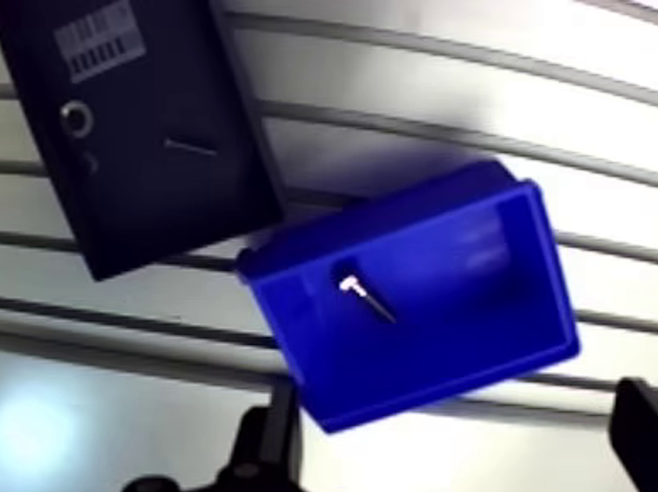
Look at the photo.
> What does the rectangular open-topped blue plastic bin measure across? Roughly is fine. Tell me briefly.
Around 116 mm, I'd say.
